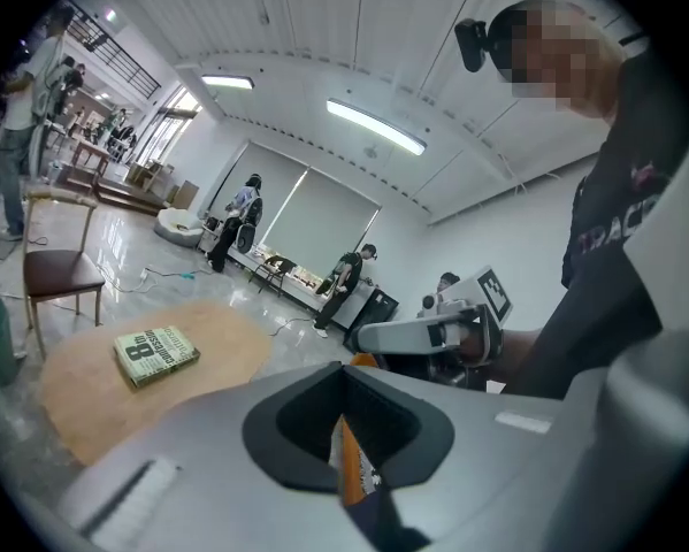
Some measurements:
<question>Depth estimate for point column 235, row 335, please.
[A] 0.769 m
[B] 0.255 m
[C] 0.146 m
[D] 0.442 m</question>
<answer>[A]</answer>
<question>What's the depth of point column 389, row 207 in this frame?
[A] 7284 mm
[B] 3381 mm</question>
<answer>[B]</answer>
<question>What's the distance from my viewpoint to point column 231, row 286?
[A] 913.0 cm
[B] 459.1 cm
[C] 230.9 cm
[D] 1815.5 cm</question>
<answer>[C]</answer>
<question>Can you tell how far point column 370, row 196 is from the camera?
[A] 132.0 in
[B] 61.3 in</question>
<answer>[A]</answer>
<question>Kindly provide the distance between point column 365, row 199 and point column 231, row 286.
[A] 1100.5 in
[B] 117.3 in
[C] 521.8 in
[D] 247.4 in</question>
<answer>[B]</answer>
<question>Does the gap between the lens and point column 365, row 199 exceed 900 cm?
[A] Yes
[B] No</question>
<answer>[B]</answer>
